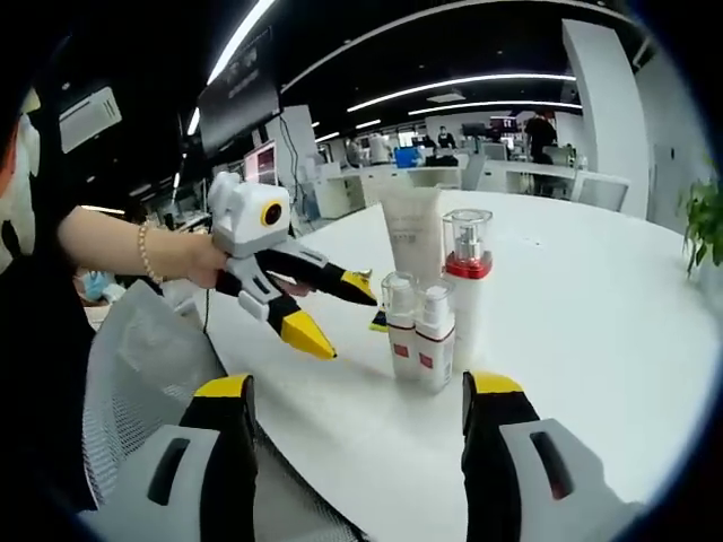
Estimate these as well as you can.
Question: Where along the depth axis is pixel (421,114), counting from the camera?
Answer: About 466.6 centimeters from the camera.

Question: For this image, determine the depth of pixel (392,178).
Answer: Roughly 277.7 centimeters from the viewpoint.

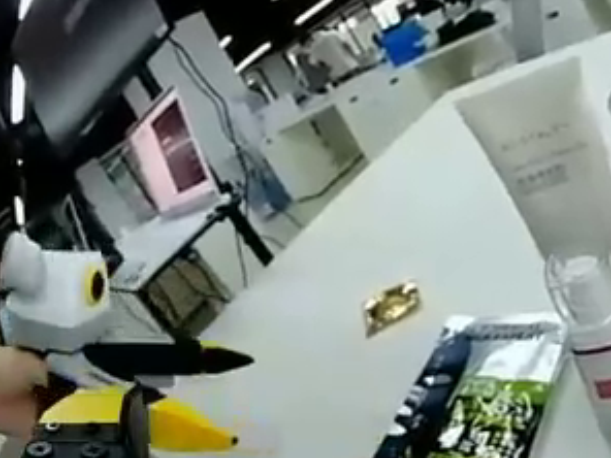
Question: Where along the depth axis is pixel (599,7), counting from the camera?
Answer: About 193.9 centimeters from the camera.

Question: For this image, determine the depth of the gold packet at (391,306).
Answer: Roughly 44.4 centimeters from the viewpoint.

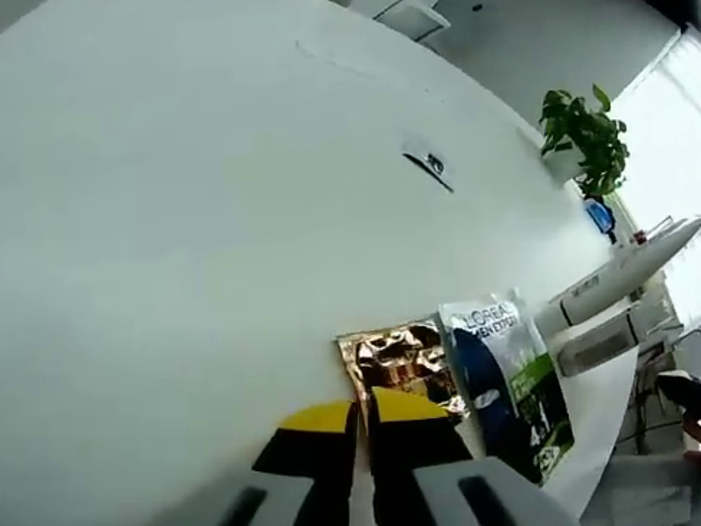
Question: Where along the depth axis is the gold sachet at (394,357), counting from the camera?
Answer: About 14.8 centimeters from the camera.

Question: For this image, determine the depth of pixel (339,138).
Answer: Roughly 23.1 centimeters from the viewpoint.

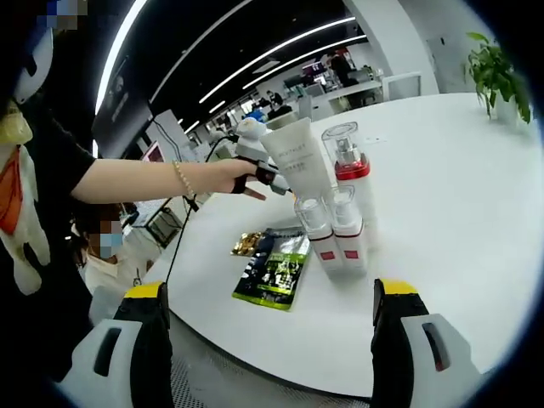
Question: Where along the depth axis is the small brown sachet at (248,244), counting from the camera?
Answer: About 37.5 centimeters from the camera.

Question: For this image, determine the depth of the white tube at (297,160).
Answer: Roughly 19.2 centimeters from the viewpoint.

